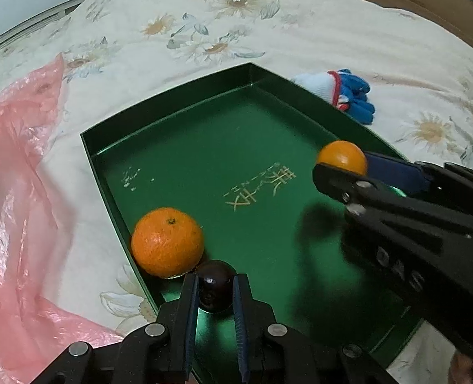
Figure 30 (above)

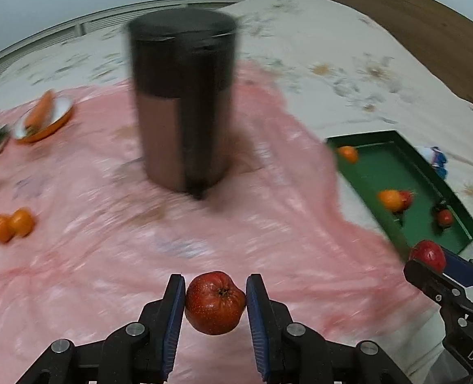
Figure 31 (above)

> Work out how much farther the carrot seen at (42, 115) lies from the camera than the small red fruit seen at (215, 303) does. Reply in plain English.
The depth of the carrot seen at (42, 115) exceeds that of the small red fruit seen at (215, 303) by 317 millimetres.
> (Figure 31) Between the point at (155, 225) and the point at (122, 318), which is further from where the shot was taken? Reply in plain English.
Comparing the point at (122, 318) with the point at (155, 225), the object at greater depth is the point at (155, 225).
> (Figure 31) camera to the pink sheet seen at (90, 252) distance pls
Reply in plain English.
The distance between the lens and the pink sheet seen at (90, 252) is 258 millimetres.
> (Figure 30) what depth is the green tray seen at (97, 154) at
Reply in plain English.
Measured from the camera, the green tray seen at (97, 154) is 234 millimetres away.
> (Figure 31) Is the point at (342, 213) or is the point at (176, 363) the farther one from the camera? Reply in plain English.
As for the point at (342, 213) and the point at (176, 363), the farther away is the point at (342, 213).
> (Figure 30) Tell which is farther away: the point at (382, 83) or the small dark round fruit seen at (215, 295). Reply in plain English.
In terms of distance to the camera, between the point at (382, 83) and the small dark round fruit seen at (215, 295) the larger belongs to the point at (382, 83).
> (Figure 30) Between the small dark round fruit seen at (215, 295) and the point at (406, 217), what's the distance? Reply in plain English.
The small dark round fruit seen at (215, 295) and the point at (406, 217) sit about 95 millimetres from each other.
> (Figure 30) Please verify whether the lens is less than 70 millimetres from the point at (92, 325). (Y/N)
N
